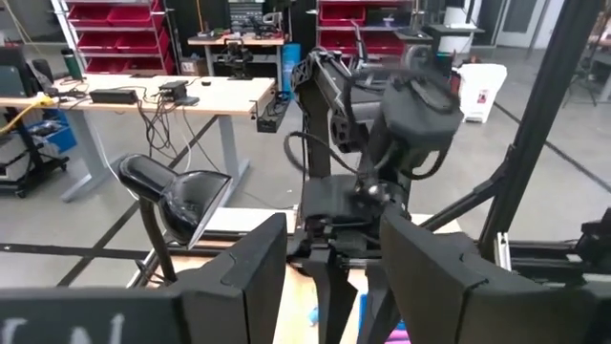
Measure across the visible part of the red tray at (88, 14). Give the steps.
Physical size ≈ 51.4 cm
Edges: (68, 15), (108, 15)
Size in pixels = 108 - 68 = 40 px
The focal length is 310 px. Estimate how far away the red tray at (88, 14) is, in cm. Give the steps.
Depth = focal length × physical size / size in pixels = 310 × 51.4 / 40 = 398.4 cm
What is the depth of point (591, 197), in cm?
242.1
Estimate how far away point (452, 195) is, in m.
2.42
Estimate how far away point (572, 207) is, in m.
2.30
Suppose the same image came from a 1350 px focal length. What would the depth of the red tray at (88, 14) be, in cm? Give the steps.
Depth = focal length × physical size / size in pixels = 1350 × 51.4 / 40 = 1734.8 cm
